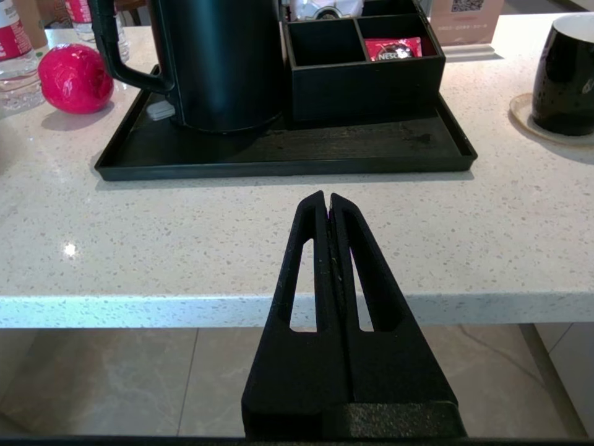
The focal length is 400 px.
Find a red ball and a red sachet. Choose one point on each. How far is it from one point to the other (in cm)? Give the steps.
Red ball: at (76, 79), depth: about 43.9 cm
Red sachet: at (387, 48), depth: about 46.6 cm
Offset in the image plane: about 35.1 cm
Depth offset = 46.6 - 43.9 = 2.7 cm
Straight-line distance = sqrt(offset in the image plane^2 + depth offset^2) = sqrt(35.1^2 + 2.7^2) = 35.2 cm
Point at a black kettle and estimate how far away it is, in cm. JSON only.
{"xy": [219, 79], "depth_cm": 39.7}
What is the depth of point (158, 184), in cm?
38.5
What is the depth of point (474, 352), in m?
1.14
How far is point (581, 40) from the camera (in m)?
0.35
